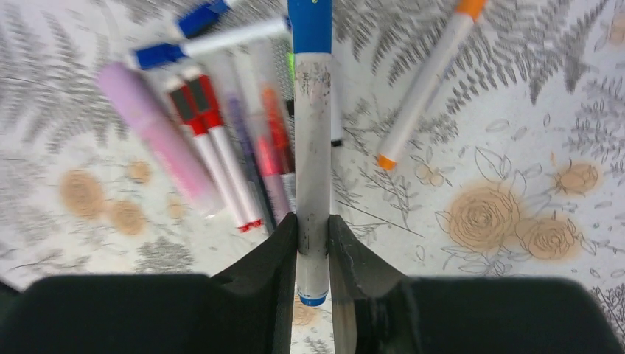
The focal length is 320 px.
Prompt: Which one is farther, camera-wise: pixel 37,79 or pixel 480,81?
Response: pixel 37,79

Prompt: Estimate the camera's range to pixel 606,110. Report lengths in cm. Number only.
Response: 17.4

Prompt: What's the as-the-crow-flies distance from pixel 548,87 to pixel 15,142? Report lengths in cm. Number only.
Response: 37.1

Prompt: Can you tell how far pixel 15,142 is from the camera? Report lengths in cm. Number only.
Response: 24.5

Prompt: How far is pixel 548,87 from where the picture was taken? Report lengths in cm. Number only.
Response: 17.7

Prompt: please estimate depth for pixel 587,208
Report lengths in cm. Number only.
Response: 18.6

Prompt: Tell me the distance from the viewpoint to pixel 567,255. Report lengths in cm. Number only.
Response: 19.4

